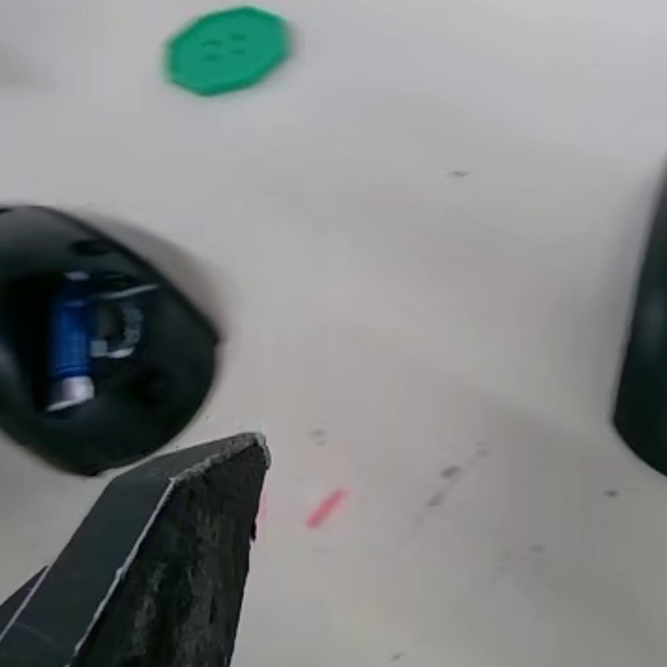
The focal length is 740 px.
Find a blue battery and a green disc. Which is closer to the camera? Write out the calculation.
Blue battery: pixel (68, 368), depth ≈ 19.2 cm
Green disc: pixel (227, 49), depth ≈ 26.9 cm
Compare the depths: 19.2 < 26.9
Closer to the camera: blue battery
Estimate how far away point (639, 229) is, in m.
0.21
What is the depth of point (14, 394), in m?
0.19
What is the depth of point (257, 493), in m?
0.10
